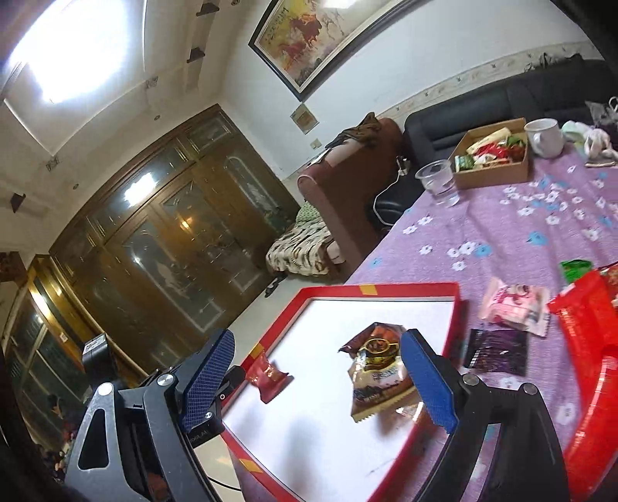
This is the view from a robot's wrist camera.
Input: Any idea how far the surface at [494, 356] is from the surface at [137, 258]?
Output: 3.20 m
Input: Looking at this photo, what's the depth of the surface at [148, 263]?
Output: 2.40 m
Input: How far back from the lens is the surface at [484, 148]?
Output: 0.41 m
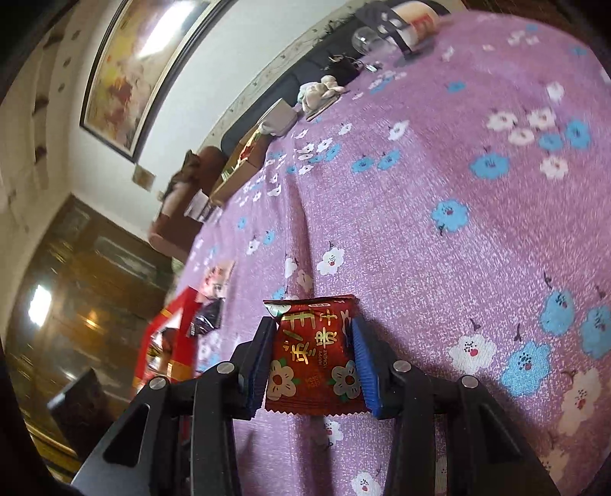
Input: Any idea how far the surface at [300, 169] is from the surface at [193, 299]?
Output: 0.25 m
Input: Looking at this photo, what's the depth of the surface at [472, 282]?
Output: 0.09 m
Input: How far back from the lens is the surface at [193, 299]?
Output: 0.32 m
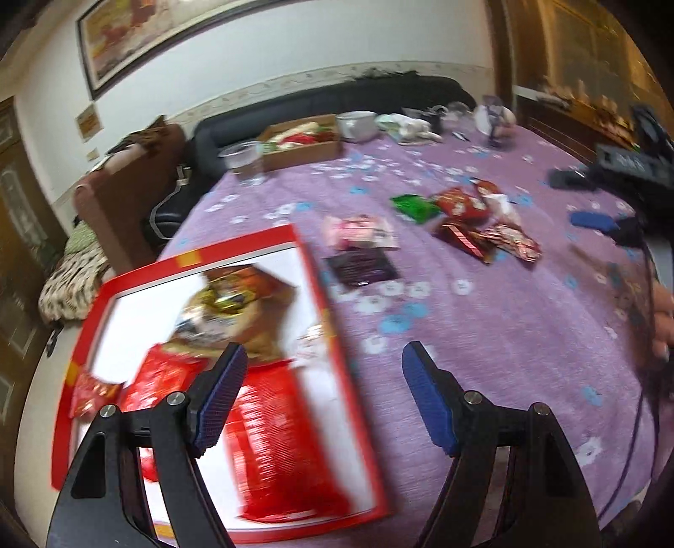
Input: Any idea how far the surface at [448, 280] is from the surface at [193, 317]?
Output: 0.21 m
Input: Looking at this photo, what's the depth of the surface at [297, 352]?
Output: 0.16 m
Input: How far back from the lens is the surface at [193, 317]?
Output: 0.16 m
